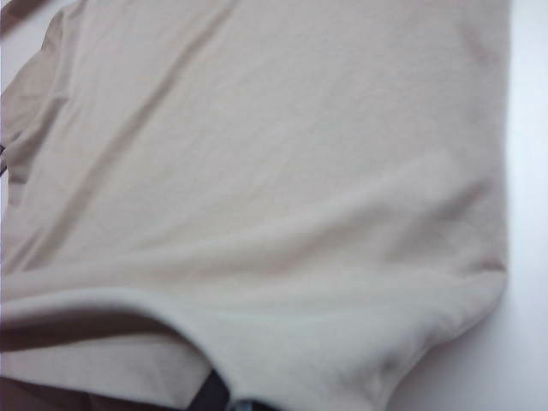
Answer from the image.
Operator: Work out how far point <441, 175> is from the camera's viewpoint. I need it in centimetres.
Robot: 20
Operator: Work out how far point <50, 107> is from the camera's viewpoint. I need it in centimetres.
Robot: 47
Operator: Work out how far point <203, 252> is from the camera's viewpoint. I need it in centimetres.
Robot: 27
